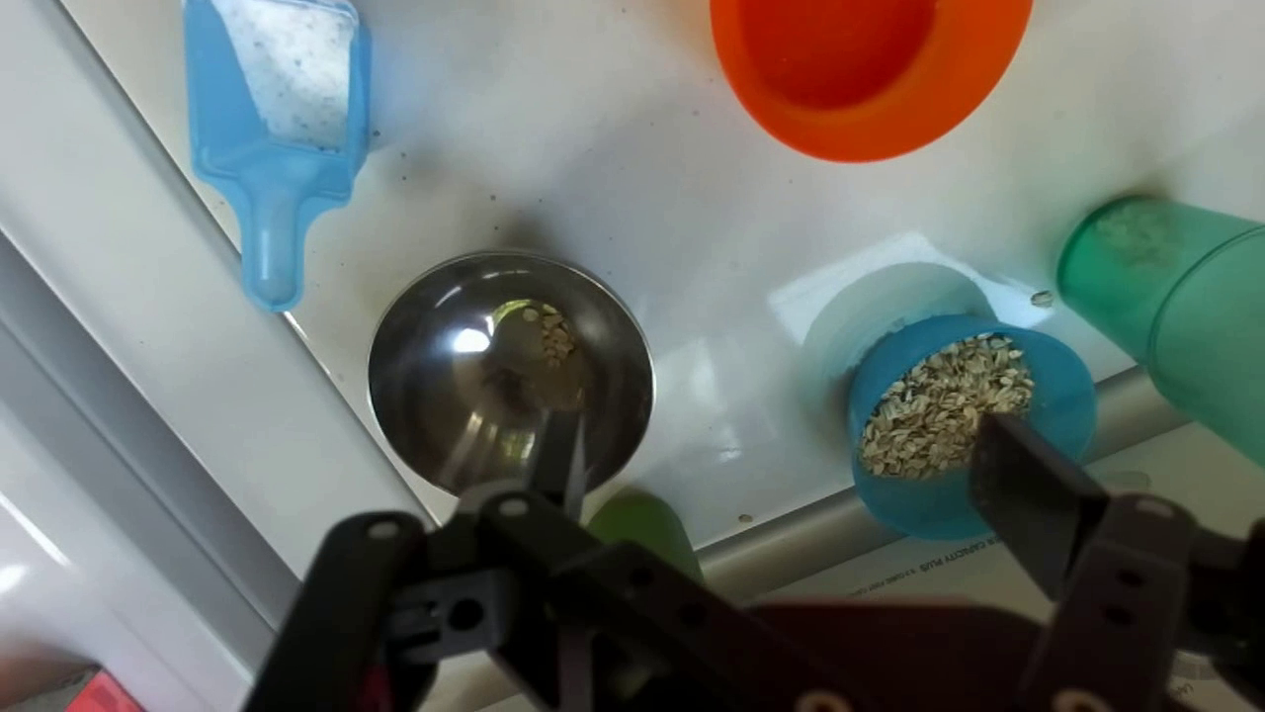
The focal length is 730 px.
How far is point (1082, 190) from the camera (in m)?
0.346
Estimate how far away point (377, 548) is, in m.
0.102
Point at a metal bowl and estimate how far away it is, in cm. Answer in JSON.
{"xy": [476, 369], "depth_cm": 34.8}
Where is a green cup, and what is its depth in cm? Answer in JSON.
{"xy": [1161, 263], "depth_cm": 29.2}
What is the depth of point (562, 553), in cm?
10.1
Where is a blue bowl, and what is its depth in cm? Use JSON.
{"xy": [924, 507], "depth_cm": 38.7}
